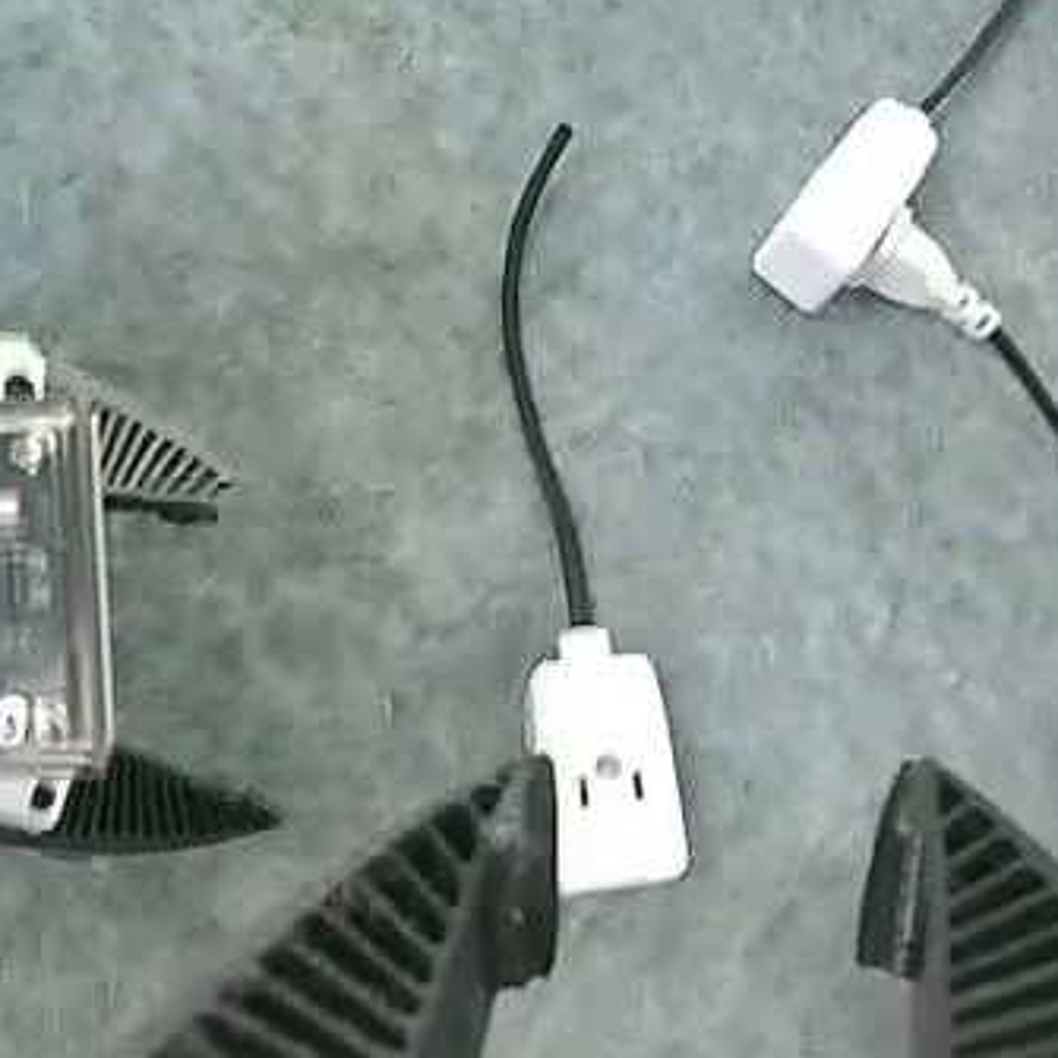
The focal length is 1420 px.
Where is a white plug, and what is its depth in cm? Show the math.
Pixel: (847, 232)
Opposite edges: (812, 175), (1001, 313)
Size in the image = √((1001 - 812)² + (313 - 175)²) = 234 px
Real size ≈ 5.9 cm
Distance = focal length × real size / size in the image = 1420 × 5.9 / 234 = 35.8 cm
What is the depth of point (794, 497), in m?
0.346
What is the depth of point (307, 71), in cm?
33.8
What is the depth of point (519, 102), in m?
0.350
